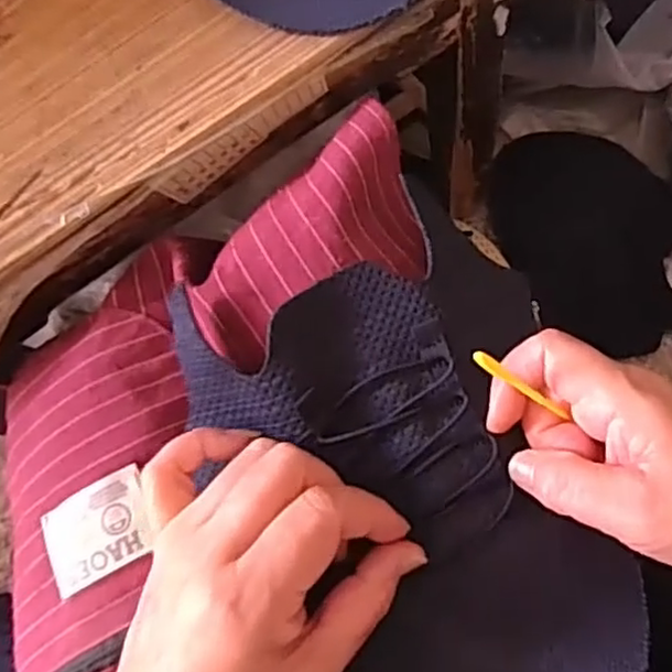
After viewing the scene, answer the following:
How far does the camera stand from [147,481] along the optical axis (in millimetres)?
319

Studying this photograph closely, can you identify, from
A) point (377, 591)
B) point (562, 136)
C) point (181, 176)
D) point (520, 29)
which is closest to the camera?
point (377, 591)

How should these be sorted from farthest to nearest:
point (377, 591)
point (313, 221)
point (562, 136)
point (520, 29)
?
point (562, 136)
point (520, 29)
point (313, 221)
point (377, 591)

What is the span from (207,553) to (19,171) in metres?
0.215

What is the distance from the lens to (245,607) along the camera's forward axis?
0.266 metres

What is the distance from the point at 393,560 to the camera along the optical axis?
30.6cm

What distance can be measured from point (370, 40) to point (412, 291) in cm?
14.4

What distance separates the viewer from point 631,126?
0.752 m

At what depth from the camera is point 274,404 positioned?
320mm

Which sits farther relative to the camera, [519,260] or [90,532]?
[519,260]

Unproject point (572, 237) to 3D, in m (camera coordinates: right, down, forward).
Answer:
(0.249, -0.103, 0.723)

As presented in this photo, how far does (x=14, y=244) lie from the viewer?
1.202 feet

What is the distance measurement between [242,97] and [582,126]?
0.543 meters

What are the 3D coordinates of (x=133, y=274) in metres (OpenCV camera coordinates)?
(-0.107, -0.035, 0.404)

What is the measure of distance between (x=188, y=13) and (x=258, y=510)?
25.6cm

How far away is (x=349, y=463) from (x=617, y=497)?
11.2 cm

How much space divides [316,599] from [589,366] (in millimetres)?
145

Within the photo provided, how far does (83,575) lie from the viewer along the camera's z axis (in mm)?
364

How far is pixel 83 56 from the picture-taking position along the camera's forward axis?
37.8cm

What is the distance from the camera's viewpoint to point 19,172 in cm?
37.2

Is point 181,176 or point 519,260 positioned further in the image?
point 519,260

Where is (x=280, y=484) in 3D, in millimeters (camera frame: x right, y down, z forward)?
(-19, 55, 290)

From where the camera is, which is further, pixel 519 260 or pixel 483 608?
pixel 519 260
